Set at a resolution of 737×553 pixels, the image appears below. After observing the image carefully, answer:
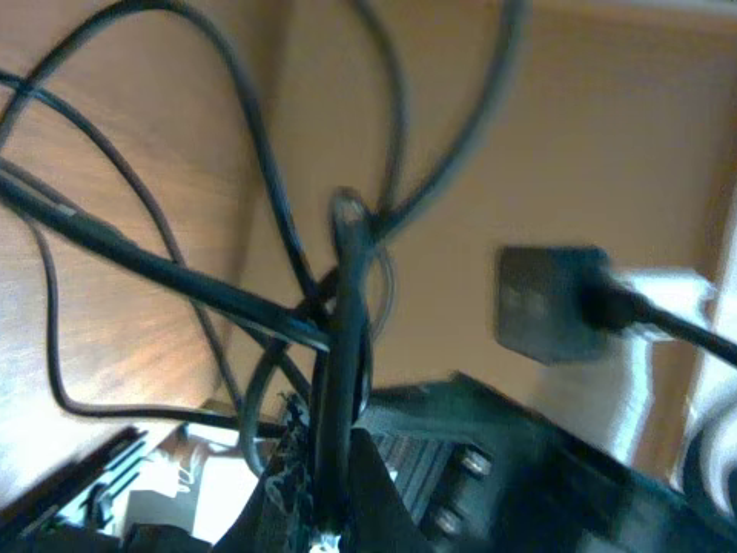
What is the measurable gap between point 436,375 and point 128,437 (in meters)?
0.51

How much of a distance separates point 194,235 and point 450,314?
0.46 m

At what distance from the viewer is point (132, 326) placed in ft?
1.73

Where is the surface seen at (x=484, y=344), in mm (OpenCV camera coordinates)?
(199, 119, 879)

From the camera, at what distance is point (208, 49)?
0.56m

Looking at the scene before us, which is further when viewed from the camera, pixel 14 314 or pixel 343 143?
pixel 343 143

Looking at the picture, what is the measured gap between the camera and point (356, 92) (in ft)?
2.88

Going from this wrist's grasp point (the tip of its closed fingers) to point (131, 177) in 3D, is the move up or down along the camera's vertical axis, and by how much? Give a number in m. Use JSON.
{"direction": "up", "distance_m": 0.128}

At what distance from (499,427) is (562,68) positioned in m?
0.85

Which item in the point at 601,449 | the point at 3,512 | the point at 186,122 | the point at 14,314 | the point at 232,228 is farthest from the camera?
the point at 232,228

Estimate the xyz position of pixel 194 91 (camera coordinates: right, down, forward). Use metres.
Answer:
(-0.197, -0.209, 0.551)

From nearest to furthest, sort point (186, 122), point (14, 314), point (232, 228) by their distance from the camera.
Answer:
point (14, 314)
point (186, 122)
point (232, 228)

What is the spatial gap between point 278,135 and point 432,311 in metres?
0.42

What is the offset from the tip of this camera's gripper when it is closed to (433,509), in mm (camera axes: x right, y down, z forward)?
(27, 38, 60)

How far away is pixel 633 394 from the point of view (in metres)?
0.18

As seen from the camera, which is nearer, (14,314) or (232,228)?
(14,314)

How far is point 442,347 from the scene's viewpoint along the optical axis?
885mm

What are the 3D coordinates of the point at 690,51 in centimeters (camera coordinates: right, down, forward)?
(52.6, -36.9, 84.4)

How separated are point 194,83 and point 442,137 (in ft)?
1.51

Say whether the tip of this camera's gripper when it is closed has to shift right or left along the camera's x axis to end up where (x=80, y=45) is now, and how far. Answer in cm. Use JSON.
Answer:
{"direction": "left", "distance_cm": 20.4}

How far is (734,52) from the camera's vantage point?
839mm

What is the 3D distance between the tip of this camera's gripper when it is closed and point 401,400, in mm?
84

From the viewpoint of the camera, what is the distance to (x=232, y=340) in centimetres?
92.9

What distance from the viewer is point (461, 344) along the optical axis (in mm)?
882

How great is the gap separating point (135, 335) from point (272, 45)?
1.687 feet

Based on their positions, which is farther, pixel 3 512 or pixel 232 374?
pixel 232 374

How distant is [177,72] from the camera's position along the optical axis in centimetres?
50.2
